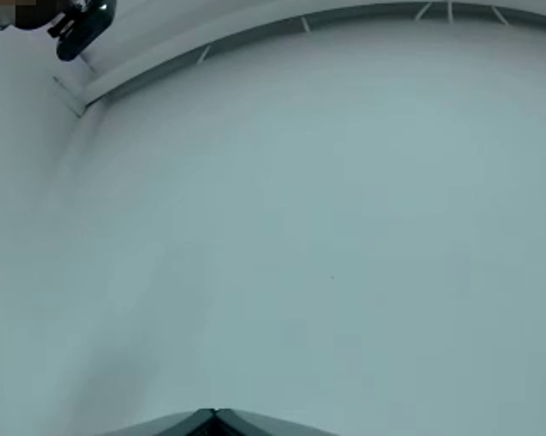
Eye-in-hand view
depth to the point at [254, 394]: 18 inches.
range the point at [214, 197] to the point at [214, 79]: 29 inches.
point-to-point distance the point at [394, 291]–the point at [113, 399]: 29 inches.
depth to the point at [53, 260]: 32 inches.
